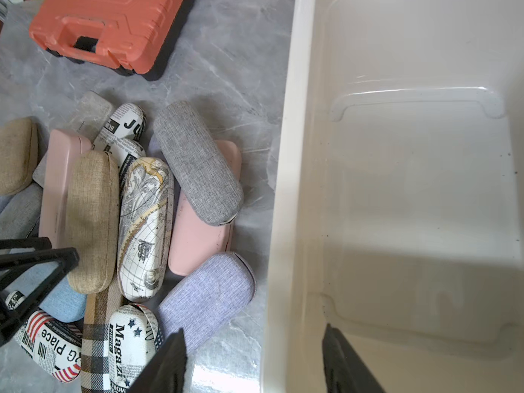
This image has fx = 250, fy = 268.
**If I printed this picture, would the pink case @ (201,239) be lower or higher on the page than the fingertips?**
Higher

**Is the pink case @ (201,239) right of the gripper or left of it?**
Left

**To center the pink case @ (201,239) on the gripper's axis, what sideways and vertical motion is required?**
6 centimetres to the left, 9 centimetres down

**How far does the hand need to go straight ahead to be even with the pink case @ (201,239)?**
Approximately 19 centimetres

